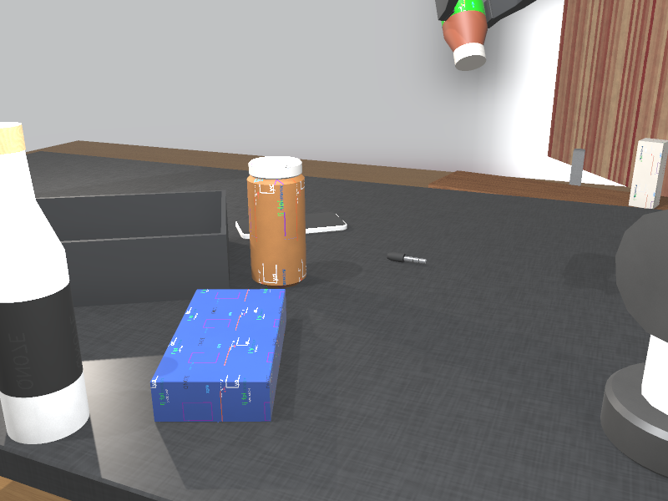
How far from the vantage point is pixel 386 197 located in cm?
114.8

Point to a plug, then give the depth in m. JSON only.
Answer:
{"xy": [404, 258], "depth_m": 0.834}

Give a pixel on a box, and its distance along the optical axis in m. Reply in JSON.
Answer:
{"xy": [223, 358], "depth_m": 0.527}

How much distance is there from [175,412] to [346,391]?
0.141 meters

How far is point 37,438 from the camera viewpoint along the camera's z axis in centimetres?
48.0

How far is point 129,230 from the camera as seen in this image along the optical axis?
2.919 ft

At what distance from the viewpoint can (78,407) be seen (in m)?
0.495

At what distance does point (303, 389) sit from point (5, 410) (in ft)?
0.752

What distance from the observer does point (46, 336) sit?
46.0 centimetres

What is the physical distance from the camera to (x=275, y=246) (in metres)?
0.737

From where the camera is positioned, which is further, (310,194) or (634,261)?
(310,194)

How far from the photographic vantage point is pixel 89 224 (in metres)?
0.878

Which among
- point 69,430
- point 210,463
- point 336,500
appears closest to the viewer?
point 336,500

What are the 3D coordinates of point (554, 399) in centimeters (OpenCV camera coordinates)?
(18.3, 12.3, 53.6)

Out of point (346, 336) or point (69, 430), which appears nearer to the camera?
point (69, 430)

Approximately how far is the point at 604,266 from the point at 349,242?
0.337 m

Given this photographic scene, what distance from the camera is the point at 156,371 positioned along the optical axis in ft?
1.666

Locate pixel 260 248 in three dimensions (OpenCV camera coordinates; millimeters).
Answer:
(-84, -2, 742)

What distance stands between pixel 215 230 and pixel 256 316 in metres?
0.334
